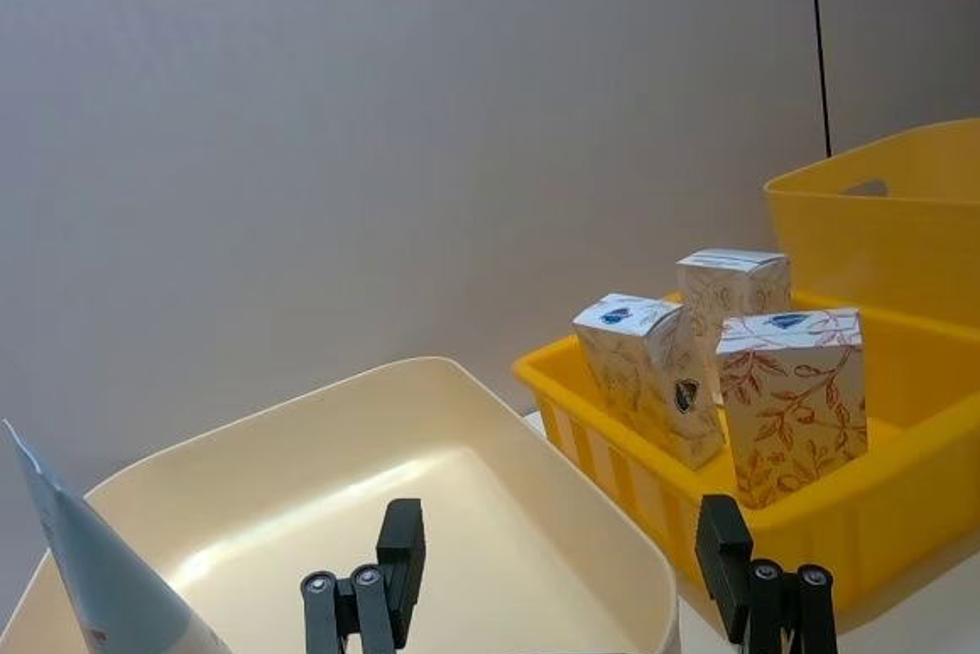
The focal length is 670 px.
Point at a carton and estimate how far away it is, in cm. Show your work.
Location: (789, 365)
Edge pixels: (725, 415), (863, 401)
Size in pixels = sqrt((863 - 725)^2 + (415 - 401)^2) = 139 px
Physical size: about 5.9 cm
Depth = focal length * physical size / size in pixels = 670 * 5.9 / 139 = 28.4 cm
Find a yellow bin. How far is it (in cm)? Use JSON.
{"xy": [948, 220], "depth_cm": 36.4}
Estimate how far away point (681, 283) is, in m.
0.436
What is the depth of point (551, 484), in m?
0.322
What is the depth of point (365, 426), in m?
0.471
